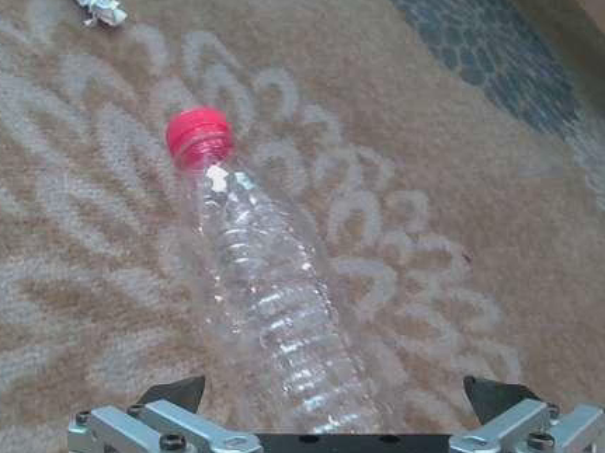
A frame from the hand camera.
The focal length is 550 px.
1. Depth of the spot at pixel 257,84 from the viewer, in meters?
Around 0.393 meters
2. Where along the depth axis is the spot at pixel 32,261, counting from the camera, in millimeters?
Around 233 millimeters
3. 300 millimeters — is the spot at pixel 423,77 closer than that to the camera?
No
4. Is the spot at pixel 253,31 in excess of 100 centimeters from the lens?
No
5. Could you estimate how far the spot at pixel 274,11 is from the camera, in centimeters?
Around 46.3 centimeters
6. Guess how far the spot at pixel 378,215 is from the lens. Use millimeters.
Around 380 millimeters
